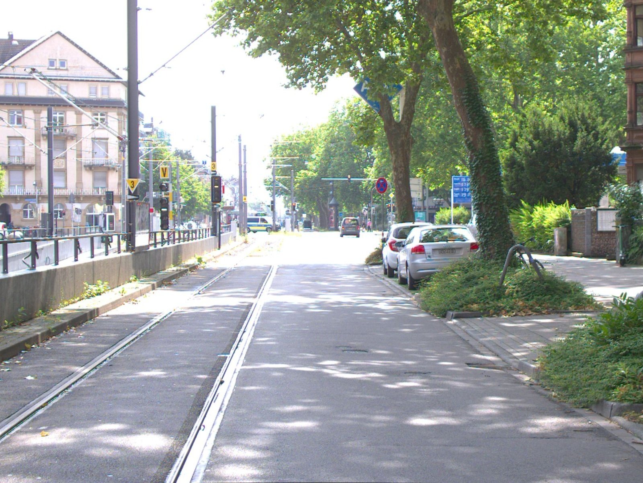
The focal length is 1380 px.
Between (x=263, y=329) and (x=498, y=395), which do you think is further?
(x=263, y=329)

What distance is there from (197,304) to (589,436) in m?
16.1

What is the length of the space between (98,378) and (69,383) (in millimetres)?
650

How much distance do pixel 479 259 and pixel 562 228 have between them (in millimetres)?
26296

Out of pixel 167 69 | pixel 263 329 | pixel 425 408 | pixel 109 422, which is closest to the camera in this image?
pixel 109 422

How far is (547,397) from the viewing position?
1255cm

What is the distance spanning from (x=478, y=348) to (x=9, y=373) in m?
6.27

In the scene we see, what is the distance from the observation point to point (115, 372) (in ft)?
45.9

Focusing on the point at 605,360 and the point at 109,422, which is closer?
the point at 109,422

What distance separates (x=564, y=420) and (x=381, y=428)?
5.06ft

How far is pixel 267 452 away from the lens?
9.16 m

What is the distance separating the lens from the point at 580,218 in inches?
2020

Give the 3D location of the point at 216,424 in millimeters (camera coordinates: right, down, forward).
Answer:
(-817, 1415, 10727)

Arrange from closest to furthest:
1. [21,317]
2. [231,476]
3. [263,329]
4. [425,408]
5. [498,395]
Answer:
[231,476], [425,408], [498,395], [21,317], [263,329]

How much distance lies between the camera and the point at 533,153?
193 ft

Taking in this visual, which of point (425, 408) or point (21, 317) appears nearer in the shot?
point (425, 408)

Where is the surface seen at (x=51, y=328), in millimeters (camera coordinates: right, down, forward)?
(-3539, 1126, 18003)

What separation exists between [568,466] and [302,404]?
3204 mm

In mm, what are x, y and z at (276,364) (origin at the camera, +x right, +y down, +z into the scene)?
(-481, 1312, 14840)

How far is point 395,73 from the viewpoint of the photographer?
148 feet

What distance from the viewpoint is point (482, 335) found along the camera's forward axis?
19133 millimetres

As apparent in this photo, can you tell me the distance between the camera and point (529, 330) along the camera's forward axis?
62.7 ft

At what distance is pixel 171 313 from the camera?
22.9 m
